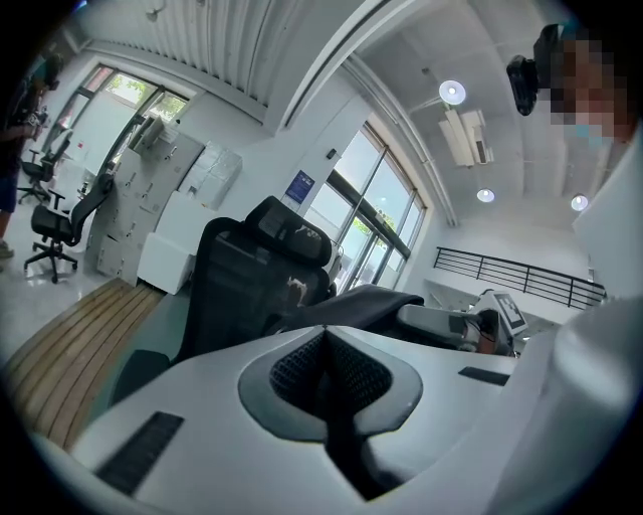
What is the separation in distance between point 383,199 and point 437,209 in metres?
2.619

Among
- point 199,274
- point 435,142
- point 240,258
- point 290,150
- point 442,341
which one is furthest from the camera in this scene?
point 435,142

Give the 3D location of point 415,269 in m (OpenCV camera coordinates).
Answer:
(2.815, 0.448, 4.209)

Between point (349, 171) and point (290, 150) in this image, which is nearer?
point (290, 150)

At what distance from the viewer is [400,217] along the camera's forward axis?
4.013 m

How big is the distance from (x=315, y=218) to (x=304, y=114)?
1.833m

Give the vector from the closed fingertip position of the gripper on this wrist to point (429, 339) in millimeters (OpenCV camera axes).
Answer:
(106, 37, 20)

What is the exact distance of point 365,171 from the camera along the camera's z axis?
3165 millimetres

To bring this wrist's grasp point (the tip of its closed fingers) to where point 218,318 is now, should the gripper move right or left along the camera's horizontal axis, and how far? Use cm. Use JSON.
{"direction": "left", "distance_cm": 33.4}

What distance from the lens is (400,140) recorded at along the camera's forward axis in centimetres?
299.1

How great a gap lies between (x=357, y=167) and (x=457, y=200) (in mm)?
3862

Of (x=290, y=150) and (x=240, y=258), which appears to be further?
(x=290, y=150)

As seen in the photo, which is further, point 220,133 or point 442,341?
point 220,133

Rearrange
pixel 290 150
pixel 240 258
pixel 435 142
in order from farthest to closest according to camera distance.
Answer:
pixel 435 142, pixel 290 150, pixel 240 258

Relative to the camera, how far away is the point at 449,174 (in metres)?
3.294

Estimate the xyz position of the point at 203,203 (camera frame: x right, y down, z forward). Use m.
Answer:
(-1.273, -0.541, 1.334)

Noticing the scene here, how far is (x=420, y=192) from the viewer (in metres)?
4.129

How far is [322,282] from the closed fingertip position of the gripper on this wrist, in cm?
57.1

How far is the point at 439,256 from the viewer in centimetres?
464.3

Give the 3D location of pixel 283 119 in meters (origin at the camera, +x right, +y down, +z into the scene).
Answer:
(-0.505, -1.748, 1.550)

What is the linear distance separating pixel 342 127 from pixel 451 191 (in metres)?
4.029

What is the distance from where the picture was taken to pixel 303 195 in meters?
2.241

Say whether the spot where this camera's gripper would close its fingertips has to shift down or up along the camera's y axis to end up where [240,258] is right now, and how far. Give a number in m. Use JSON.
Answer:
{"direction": "up", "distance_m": 0.042}

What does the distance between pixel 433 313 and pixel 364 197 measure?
344.8 centimetres

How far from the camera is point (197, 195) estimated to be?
1.285 meters

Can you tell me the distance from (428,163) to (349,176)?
238.9 centimetres

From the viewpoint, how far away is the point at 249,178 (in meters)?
1.816
